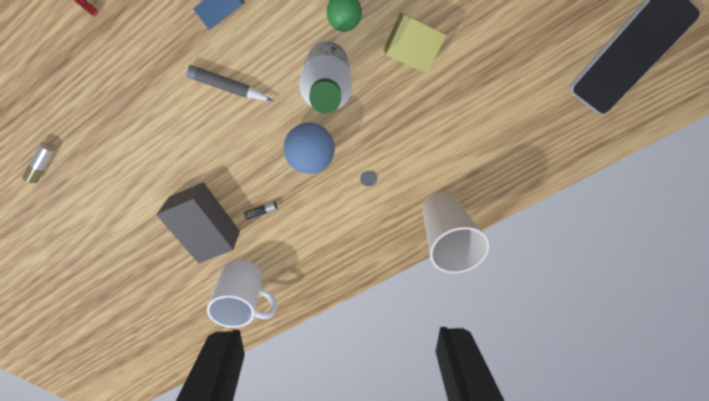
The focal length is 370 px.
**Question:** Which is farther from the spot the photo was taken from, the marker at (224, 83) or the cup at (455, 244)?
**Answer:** cup

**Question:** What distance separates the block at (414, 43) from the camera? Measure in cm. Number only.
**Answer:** 42.7

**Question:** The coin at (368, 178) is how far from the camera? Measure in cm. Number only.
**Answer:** 55.2

